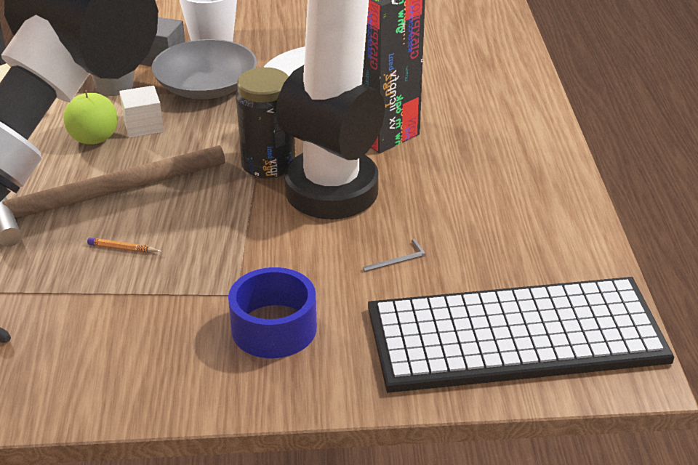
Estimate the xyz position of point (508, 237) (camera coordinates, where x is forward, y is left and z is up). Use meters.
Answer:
(1.331, -0.191, -0.007)

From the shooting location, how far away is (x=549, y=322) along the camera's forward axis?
3.897ft

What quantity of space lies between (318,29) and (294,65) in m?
0.398

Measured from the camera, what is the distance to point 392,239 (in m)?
1.331

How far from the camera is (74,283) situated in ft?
4.156

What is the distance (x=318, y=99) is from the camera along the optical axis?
1.290m

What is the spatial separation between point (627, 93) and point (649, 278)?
84.5 centimetres

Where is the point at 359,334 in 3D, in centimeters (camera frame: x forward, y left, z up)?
(120.0, -1.1, -11.0)

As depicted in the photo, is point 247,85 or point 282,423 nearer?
point 282,423

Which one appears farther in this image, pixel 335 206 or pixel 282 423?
pixel 335 206

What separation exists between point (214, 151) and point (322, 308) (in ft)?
1.022

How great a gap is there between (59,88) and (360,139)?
18.23 inches

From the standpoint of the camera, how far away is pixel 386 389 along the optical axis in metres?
1.129

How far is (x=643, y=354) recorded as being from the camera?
1154 mm

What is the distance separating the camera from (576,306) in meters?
1.209

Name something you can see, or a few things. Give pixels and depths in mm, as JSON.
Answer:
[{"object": "pencil", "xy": [121, 245], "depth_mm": 1310}]

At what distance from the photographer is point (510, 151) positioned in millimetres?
1478

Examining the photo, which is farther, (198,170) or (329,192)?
(198,170)
